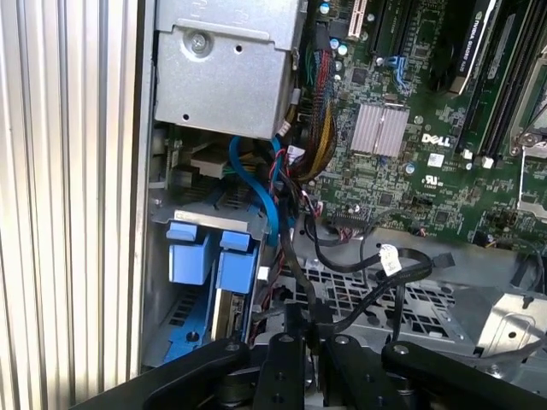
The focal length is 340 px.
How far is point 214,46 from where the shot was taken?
0.162 meters

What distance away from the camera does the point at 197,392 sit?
0.320 feet

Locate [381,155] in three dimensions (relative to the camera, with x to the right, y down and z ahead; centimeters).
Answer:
(10.0, -4.9, 31.3)

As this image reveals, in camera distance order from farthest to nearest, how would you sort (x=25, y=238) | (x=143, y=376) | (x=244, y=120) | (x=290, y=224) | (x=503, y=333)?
1. (x=25, y=238)
2. (x=503, y=333)
3. (x=290, y=224)
4. (x=244, y=120)
5. (x=143, y=376)

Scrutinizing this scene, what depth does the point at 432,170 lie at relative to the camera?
0.316m

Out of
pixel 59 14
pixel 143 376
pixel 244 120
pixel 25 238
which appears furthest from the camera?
pixel 25 238

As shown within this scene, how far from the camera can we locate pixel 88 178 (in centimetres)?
36.2

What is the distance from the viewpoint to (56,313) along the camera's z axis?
417 millimetres

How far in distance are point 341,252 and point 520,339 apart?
16.6 centimetres

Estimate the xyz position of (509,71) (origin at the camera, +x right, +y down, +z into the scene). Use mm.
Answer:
(192, -112, 272)

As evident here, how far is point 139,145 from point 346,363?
0.469 ft

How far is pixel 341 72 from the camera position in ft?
0.965

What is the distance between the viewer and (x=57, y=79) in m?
0.331

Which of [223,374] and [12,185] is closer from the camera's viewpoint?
[223,374]

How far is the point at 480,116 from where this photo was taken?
0.917ft

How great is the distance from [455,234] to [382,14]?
8.49 inches

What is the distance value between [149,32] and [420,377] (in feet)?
0.582

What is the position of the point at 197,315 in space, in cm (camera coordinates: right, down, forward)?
(-6.6, 9.1, 28.7)

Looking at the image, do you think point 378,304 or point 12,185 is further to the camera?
point 12,185

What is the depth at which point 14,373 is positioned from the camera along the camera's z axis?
45.3 centimetres

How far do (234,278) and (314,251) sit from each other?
164 millimetres

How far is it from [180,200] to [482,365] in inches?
10.96

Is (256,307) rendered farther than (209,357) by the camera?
Yes
